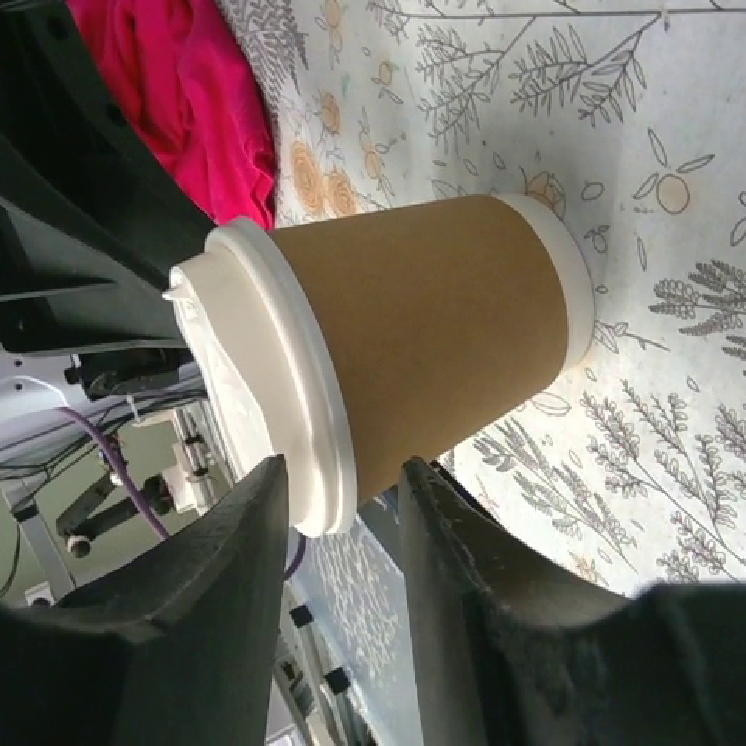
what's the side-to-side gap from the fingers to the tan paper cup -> 0.010 m to the right.
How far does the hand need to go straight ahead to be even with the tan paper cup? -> 0.033 m.
